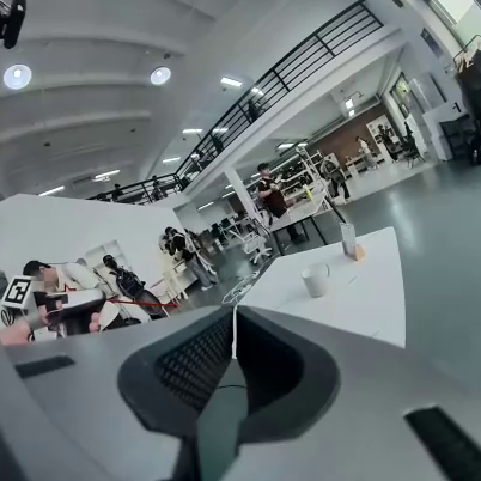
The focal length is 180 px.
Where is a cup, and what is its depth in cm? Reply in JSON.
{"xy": [316, 276], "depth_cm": 56.9}
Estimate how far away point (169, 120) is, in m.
6.47
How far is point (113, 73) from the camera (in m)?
3.79
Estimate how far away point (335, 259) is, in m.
0.74
